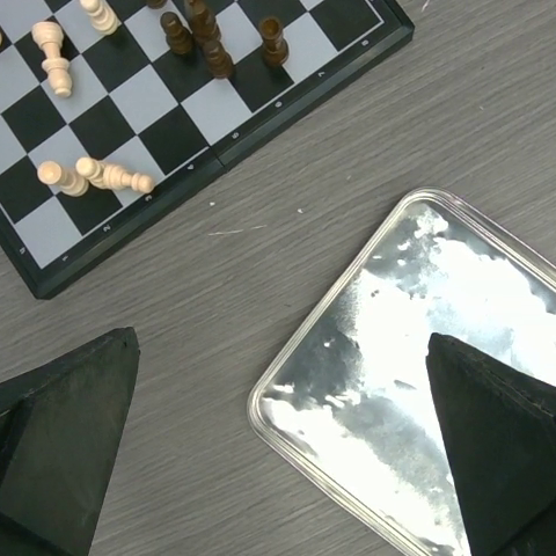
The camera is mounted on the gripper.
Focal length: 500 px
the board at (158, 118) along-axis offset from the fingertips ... 0.189 metres.
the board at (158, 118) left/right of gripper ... Left.
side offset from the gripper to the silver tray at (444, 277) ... 0.098 metres to the right.
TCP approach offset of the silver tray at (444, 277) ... 0.116 metres.
